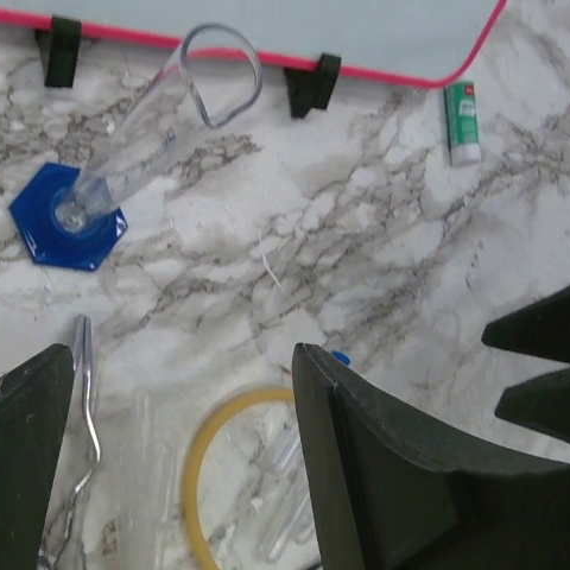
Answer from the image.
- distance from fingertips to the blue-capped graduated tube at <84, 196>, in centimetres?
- about 12.5 centimetres
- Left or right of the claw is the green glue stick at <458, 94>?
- right
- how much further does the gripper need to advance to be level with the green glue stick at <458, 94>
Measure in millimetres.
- about 274 millimetres
